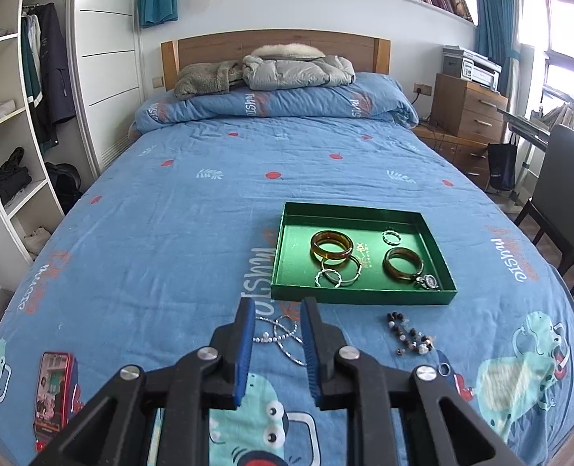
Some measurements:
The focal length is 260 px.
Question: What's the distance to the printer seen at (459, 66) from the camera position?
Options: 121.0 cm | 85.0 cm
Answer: 121.0 cm

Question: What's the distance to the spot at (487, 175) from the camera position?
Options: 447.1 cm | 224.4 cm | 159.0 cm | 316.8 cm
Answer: 159.0 cm

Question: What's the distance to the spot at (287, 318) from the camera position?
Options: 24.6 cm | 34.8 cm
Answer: 34.8 cm

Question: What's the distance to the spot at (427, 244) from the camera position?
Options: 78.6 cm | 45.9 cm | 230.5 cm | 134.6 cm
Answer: 45.9 cm

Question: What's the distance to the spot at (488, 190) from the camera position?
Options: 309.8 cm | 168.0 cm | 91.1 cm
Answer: 168.0 cm

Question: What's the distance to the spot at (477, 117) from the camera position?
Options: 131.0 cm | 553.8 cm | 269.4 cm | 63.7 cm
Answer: 131.0 cm

